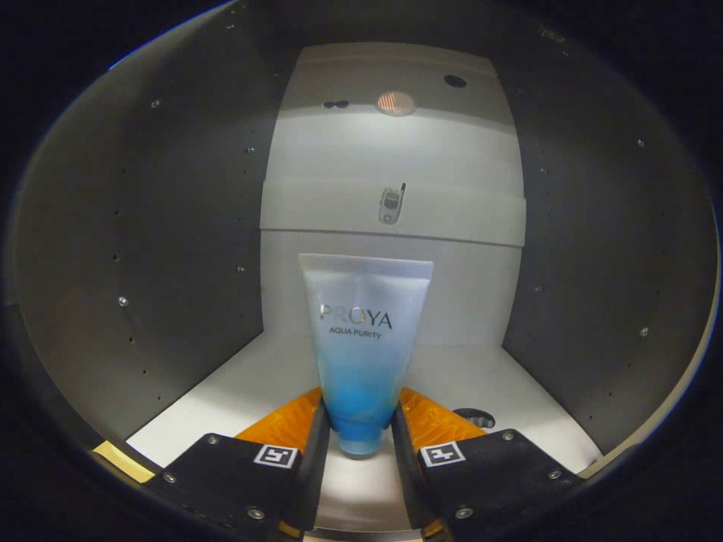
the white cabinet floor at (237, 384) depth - 190 mm
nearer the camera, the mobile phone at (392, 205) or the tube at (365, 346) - the tube
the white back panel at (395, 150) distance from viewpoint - 265 mm
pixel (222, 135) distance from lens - 180 mm
